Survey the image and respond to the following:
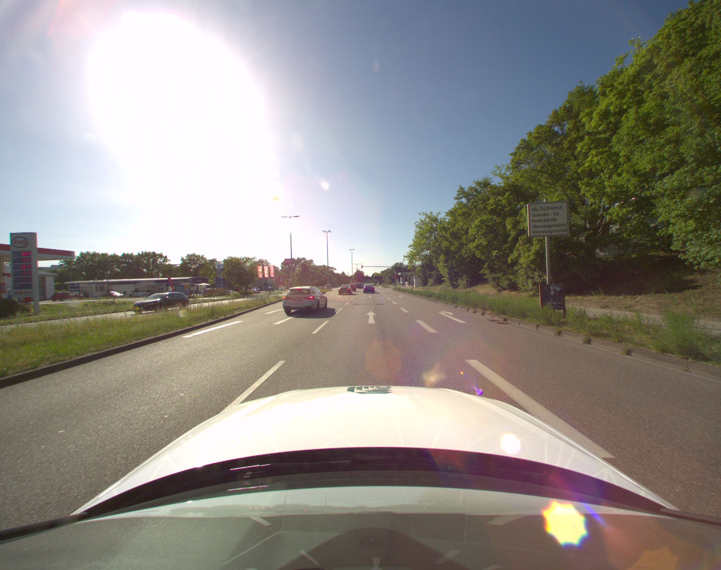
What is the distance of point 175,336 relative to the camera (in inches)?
319

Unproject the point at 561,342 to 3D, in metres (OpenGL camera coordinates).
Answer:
(4.86, -1.45, -6.69)

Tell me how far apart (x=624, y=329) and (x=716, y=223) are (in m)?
4.83

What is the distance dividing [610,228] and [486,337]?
674 inches

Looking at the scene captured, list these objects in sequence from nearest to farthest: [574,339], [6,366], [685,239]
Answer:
[6,366]
[574,339]
[685,239]

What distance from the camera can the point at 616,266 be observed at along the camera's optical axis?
14.9m

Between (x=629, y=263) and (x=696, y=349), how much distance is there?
13.4m

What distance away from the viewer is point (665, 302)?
9.63m

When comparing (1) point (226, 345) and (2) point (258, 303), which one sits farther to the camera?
(2) point (258, 303)

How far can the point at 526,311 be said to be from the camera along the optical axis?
985 centimetres

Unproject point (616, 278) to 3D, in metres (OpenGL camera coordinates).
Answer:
(12.52, 0.25, -13.46)

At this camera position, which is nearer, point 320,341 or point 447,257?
point 320,341

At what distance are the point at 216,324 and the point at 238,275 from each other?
48479mm

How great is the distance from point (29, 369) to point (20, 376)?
0.23 m

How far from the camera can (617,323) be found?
695 centimetres

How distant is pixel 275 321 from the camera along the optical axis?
1118cm

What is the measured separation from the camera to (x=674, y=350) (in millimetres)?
4911

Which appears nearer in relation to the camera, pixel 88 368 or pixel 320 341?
pixel 88 368

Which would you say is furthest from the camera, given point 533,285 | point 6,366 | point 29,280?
point 29,280

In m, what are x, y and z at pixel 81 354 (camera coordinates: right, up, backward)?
(-5.82, -1.45, -5.53)

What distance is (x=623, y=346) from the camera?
18.9 ft

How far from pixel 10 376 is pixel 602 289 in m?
19.5

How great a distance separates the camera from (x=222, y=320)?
1167cm
